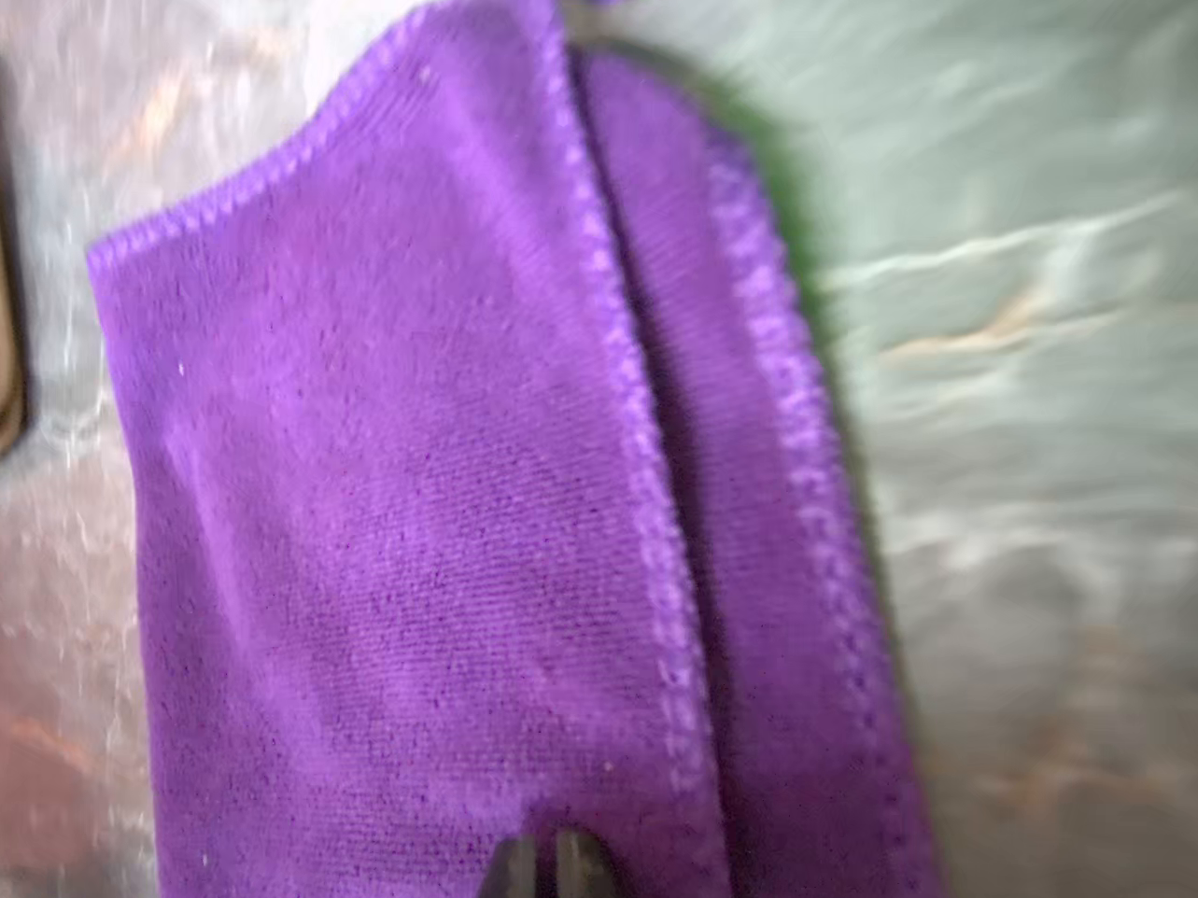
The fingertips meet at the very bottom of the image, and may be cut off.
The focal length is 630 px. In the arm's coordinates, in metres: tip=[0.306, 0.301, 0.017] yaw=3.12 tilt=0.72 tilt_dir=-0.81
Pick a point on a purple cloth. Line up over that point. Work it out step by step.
Purple cloth: at (496, 513)
Spot straight below the gripper: (542, 877)
Gap right in the picture ≈ -0.008 m
Gap up in the picture ≈ 0.052 m
Picture right, in the arm's axes = (cos(yaw), sin(yaw)) = (cos(3.12), sin(3.12)) = (-1.000, 0.022)
Picture up, in the arm's axes = (-sin(yaw), cos(yaw)) = (-0.022, -1.000)
Move = gap right * picture right + gap up * picture up = -0.008 * (-1.000, 0.022) + 0.052 * (-0.022, -1.000) = (0.007, -0.052) m
Goal = tip + move = (0.306, 0.301) + (0.007, -0.052) = (0.313, 0.249) m
Distance to move = sqrt(0.007^2 + (-0.052)^2) = 0.052 m
Lined up already (within 0.02 m)? 0.052 >= 0.02, so no
